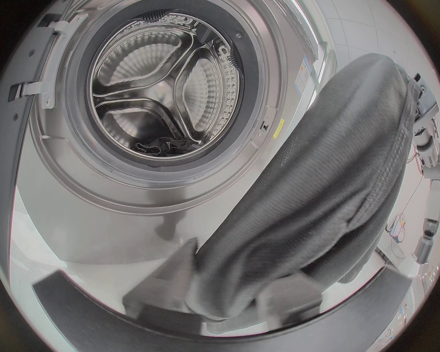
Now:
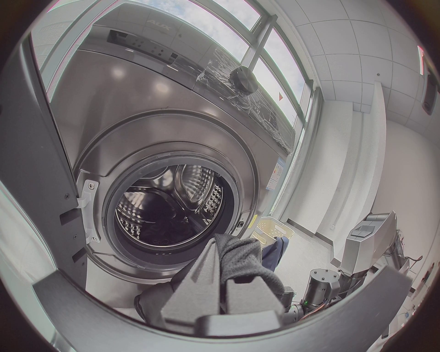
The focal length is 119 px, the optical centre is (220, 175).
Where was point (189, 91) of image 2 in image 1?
out of view
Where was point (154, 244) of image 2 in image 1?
[138, 150]
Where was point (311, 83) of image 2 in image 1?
[324, 45]
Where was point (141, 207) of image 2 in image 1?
[132, 132]
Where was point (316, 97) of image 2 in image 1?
[330, 59]
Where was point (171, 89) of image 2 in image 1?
out of view
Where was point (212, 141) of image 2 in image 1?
out of view
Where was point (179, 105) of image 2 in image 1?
out of view
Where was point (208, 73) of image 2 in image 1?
out of view
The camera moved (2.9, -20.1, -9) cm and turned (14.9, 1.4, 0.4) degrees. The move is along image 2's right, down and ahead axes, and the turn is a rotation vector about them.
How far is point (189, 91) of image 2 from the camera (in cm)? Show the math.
Match in image 1: out of view, so can't triangulate
Estimated depth: about 16.1 cm
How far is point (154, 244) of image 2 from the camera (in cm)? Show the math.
Match in image 1: (138, 150)
Lens distortion: too large to triangulate
Estimated depth: about 29.9 cm
